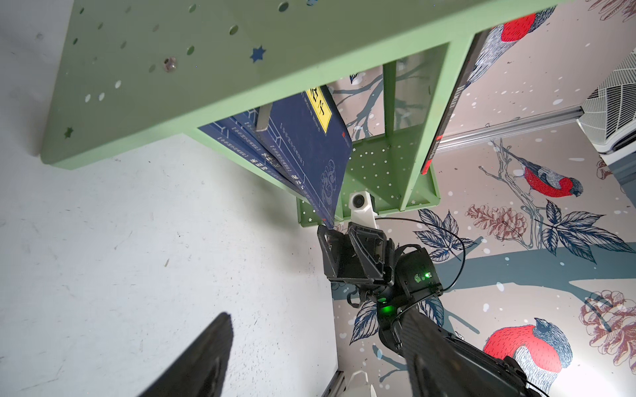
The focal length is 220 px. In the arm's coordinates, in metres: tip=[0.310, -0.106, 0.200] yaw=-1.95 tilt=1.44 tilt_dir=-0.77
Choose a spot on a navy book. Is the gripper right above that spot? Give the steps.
Navy book: pixel (217, 130)
Spot straight below the gripper: (33, 349)
Offset right in the picture ≈ -0.040 m (as if seen from straight overhead; perspective puts the point's pixel right of the landing spot)
Offset up in the picture ≈ 0.097 m
Picture right, in the arm's axes = (cos(yaw), sin(yaw)) = (cos(-1.95), sin(-1.95)) = (-0.370, -0.929)
Picture up, in the arm's axes = (-sin(yaw), cos(yaw)) = (0.929, -0.370)
Move = offset right × picture right + offset up × picture up = -0.040 × (-0.370, -0.929) + 0.097 × (0.929, -0.370) = (0.105, 0.001) m
Target = tip + move = (0.310, -0.106) + (0.105, 0.001) = (0.415, -0.105) m
Length of the move = √(0.105² + 0.001²) = 0.105 m
Lined up (within 0.02 m)? 0.105 ≥ 0.02, so no
